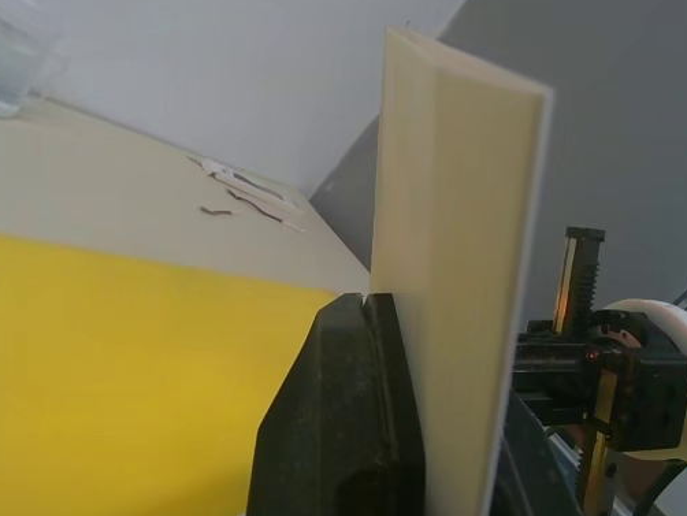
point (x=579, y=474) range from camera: 0.213 m.
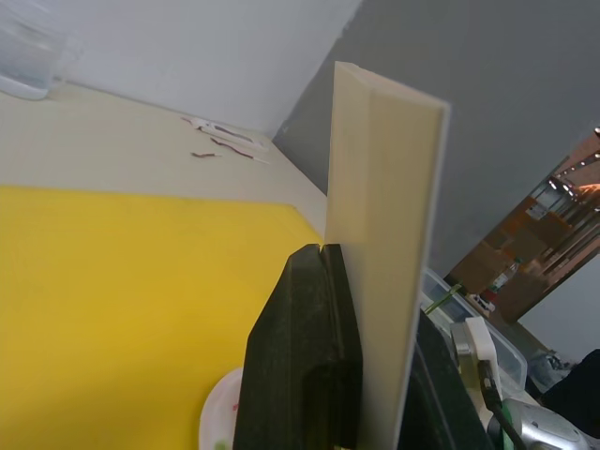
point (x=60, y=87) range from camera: 0.509 m.
